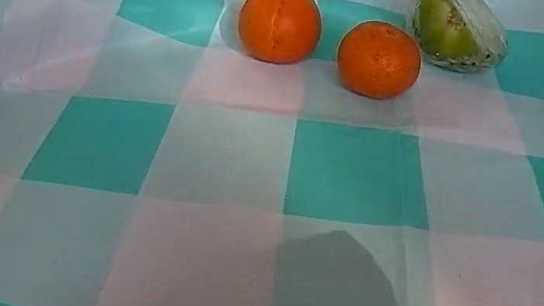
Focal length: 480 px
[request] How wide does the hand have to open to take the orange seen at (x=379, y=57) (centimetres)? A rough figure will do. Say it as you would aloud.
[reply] four centimetres
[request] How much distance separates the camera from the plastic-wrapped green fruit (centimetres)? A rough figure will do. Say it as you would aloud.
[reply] twenty-four centimetres
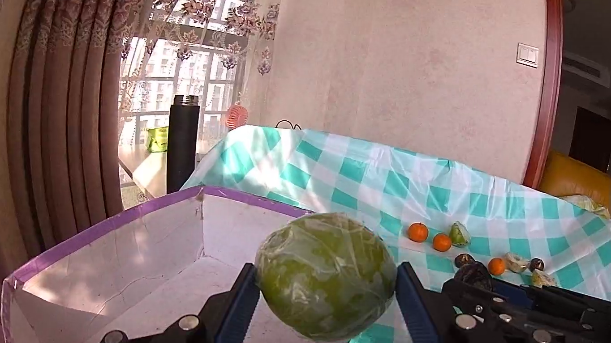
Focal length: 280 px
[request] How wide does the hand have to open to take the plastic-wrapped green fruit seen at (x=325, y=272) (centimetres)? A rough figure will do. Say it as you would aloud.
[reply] five centimetres
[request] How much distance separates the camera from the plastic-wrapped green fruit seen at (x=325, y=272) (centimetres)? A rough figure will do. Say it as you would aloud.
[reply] nine centimetres
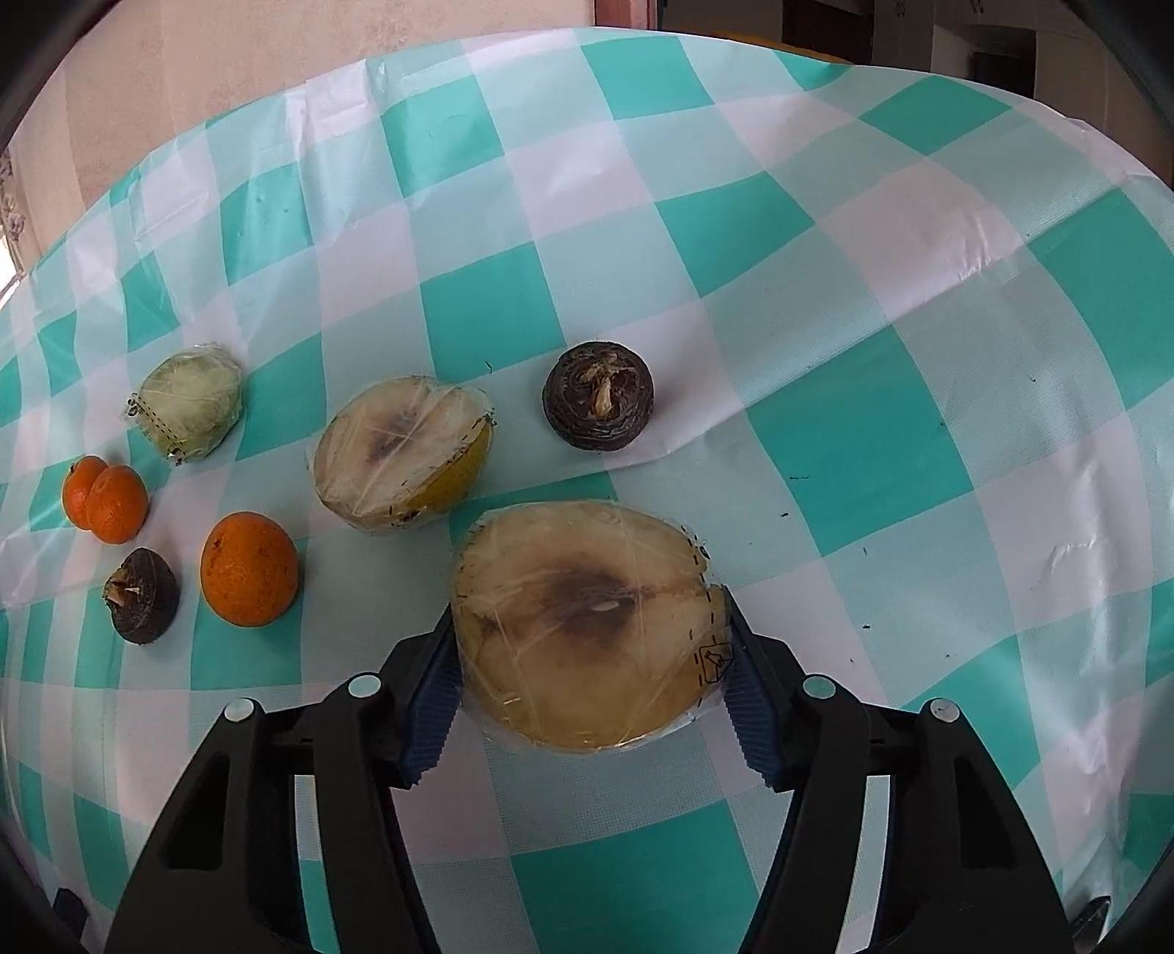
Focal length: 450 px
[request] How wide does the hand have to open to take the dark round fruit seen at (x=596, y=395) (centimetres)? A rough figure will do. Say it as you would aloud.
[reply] four centimetres
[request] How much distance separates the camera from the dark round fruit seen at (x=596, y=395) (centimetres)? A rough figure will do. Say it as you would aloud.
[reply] fifteen centimetres
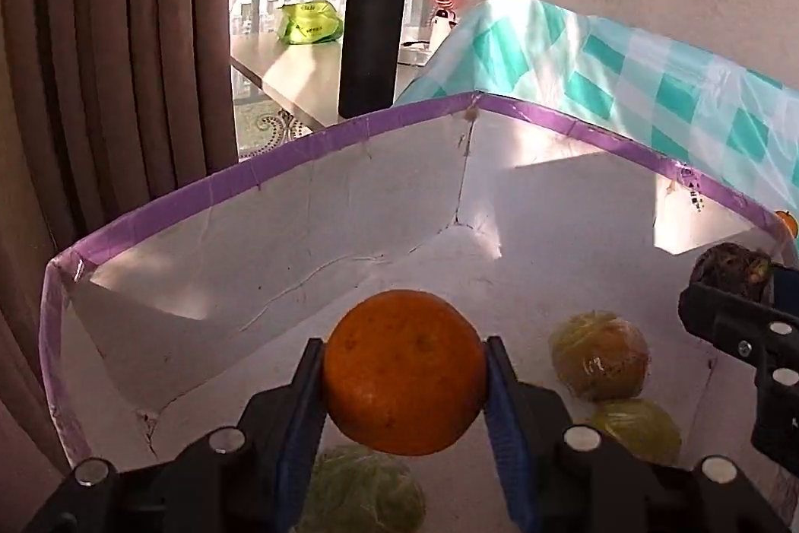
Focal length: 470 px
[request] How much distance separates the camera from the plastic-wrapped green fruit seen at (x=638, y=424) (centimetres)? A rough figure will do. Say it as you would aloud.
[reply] twenty-one centimetres
